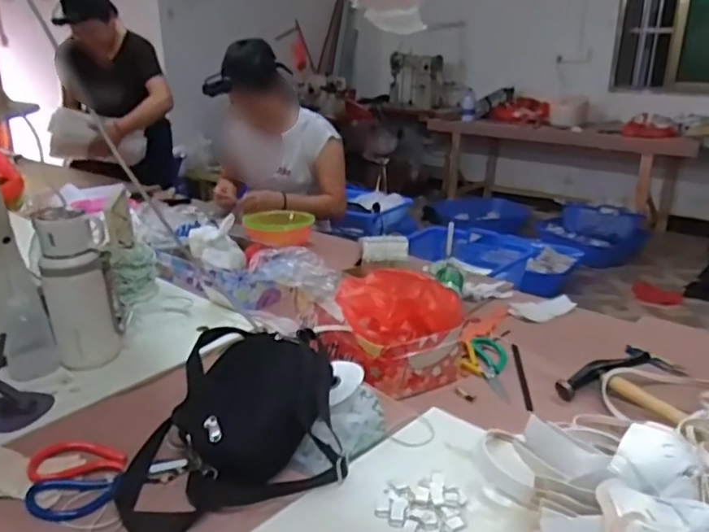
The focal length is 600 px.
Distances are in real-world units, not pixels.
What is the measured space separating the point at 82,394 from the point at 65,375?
2.74 inches

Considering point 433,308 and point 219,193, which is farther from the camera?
point 219,193

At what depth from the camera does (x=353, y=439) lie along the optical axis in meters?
0.694

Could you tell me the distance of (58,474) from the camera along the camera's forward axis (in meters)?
0.689

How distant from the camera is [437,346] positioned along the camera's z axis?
94.6 centimetres

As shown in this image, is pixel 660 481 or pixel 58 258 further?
pixel 58 258

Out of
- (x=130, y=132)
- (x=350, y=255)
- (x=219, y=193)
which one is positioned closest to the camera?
(x=350, y=255)

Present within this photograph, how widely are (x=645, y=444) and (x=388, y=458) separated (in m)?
0.270

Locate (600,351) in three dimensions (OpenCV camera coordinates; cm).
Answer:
(43.6, 15.1, 106.4)

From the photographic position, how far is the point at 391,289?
3.085 feet

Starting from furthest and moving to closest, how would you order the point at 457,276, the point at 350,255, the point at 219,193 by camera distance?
the point at 219,193, the point at 350,255, the point at 457,276

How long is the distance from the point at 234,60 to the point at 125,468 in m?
1.282

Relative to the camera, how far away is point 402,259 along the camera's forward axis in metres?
1.400

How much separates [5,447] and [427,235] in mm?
1602

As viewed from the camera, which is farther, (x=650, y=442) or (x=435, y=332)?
(x=435, y=332)

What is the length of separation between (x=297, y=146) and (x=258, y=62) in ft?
0.882

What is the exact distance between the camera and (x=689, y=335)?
1.121 metres

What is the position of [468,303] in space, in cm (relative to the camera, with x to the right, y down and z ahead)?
(24.1, 7.8, 126.5)

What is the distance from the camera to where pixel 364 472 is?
2.135 ft

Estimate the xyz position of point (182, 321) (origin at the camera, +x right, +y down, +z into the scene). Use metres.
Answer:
(-0.283, 0.091, 0.980)

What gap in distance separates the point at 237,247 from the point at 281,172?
0.611 metres

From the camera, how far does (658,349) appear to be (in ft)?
3.477

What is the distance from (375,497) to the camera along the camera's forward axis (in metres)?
0.618
